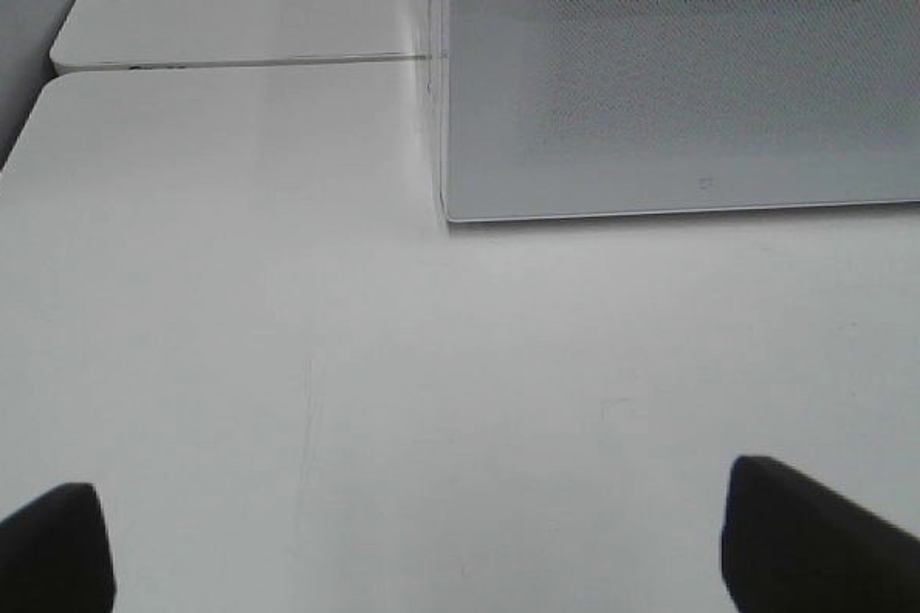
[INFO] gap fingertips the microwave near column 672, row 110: 41.3 centimetres.
